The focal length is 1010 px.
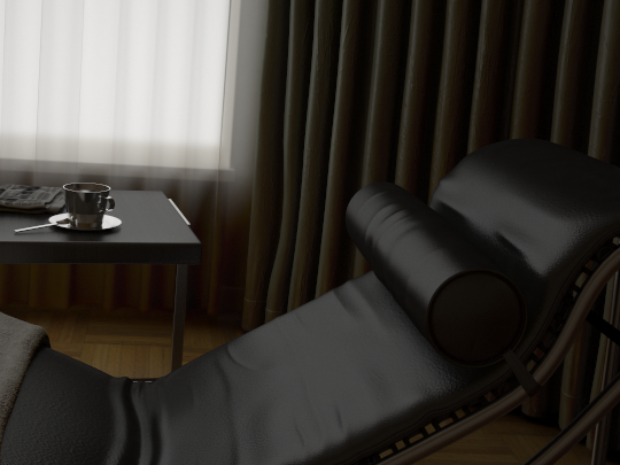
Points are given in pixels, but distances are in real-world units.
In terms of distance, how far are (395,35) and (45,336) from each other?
1.29 metres

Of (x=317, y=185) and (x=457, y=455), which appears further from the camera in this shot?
(x=317, y=185)

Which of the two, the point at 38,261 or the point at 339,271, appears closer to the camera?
the point at 38,261

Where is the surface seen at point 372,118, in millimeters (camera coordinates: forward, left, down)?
(2650, -162, -297)

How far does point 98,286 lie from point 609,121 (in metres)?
1.57

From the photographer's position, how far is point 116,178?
2.97m

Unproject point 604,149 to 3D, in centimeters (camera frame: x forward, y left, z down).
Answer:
(238, -67, -19)

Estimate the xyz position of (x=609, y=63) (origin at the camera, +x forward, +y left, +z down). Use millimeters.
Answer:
(2339, -676, -385)

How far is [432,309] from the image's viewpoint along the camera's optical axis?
4.23 ft

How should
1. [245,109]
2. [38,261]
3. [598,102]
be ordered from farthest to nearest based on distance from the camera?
[245,109] > [598,102] > [38,261]

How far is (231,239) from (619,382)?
73.8 inches

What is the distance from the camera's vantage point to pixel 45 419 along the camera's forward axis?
1509mm

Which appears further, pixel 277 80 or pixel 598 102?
pixel 277 80

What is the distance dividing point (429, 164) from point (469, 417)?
1428 mm

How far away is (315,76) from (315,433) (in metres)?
1.54

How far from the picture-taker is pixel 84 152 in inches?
118

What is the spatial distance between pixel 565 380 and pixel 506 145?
971mm

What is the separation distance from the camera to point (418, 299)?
1.32 meters

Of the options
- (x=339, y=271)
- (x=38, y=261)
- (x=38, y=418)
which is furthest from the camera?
(x=339, y=271)

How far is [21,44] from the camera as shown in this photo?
2.87 meters

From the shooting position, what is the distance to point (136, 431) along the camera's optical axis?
63.9 inches

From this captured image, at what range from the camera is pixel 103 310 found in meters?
3.19

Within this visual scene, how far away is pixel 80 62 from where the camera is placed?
2887mm
